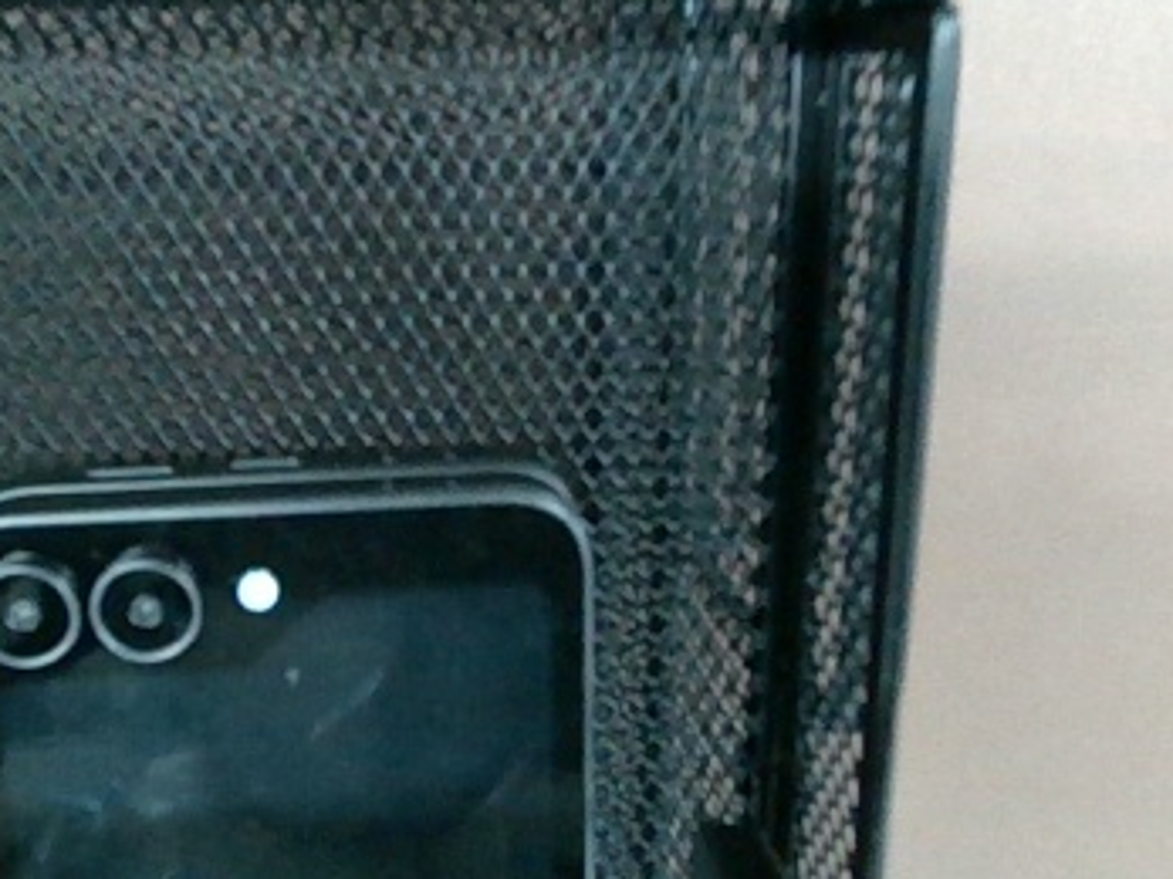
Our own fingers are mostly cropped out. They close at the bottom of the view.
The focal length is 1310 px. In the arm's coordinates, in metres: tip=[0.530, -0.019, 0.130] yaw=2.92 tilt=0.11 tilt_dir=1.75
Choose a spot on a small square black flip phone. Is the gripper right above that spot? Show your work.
Small square black flip phone: pixel (265, 799)
Going straight down, the gripper lands at: (317, 853)
Offset right in the picture ≈ -0.005 m
Offset up in the picture ≈ 0.015 m
Picture right, in the arm's axes = (cos(yaw), sin(yaw)) = (cos(2.92), sin(2.92)) = (-0.976, 0.220)
Picture up, in the arm's axes = (-sin(yaw), cos(yaw)) = (-0.220, -0.976)
Move = offset right × picture right + offset up × picture up = -0.005 × (-0.976, 0.220) + 0.015 × (-0.220, -0.976) = (0.002, -0.016) m
New position = tip + move = (0.530, -0.019) + (0.002, -0.016) = (0.532, -0.035) m
Length of the move = √(0.002² + (-0.016)²) = 0.016 m
Lined up (within 0.02 m)? 0.016 < 0.02, so yes
